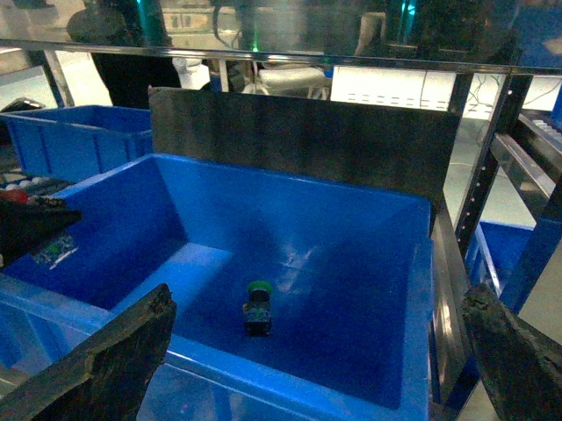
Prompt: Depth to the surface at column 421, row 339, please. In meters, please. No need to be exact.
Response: 0.26 meters or so.

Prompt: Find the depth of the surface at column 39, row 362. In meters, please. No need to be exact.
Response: Around 0.37 meters.

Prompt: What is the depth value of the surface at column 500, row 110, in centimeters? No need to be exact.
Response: Close to 80 centimeters.

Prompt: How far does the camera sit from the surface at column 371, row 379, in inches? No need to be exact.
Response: 17 inches, roughly.

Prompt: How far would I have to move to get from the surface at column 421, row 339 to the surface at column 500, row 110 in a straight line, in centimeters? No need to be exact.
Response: Just about 75 centimeters.

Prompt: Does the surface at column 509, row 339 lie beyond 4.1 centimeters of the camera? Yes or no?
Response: Yes.

